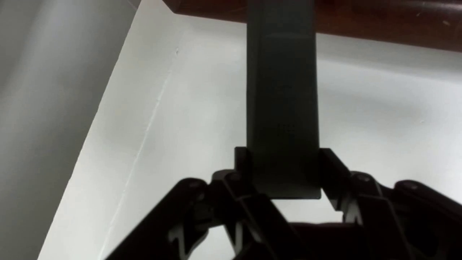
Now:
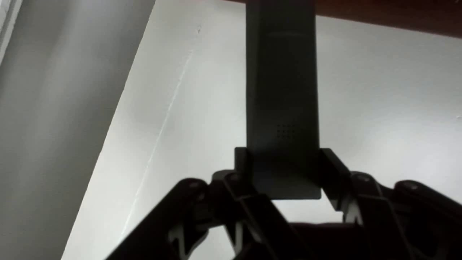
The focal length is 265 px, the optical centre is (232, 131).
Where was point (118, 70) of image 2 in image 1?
[82, 96]
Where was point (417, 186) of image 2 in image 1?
on the gripper
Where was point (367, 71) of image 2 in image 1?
[338, 85]
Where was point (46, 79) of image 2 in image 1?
[1, 107]
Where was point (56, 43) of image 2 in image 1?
[15, 69]
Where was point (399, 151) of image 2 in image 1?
[373, 155]
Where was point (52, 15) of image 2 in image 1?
[12, 40]
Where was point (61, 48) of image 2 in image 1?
[21, 74]
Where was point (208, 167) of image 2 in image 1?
hidden
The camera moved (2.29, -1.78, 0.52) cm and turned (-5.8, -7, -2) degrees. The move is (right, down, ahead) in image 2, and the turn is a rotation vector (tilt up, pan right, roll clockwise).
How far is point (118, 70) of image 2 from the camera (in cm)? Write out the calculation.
In image 1: (82, 96)
Lens distortion: small
Corrected for the turn = (82, 96) rotated by (5.8, 7, 2) degrees = (122, 67)
Disparity in x = 122 - 118 = 4 px, too small to triangulate
Depth by eye ≈ 149.5 cm
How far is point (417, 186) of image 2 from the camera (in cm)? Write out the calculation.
In image 1: it moves with the camera, so can't triangulate
Depth by eye ≈ 11.7 cm
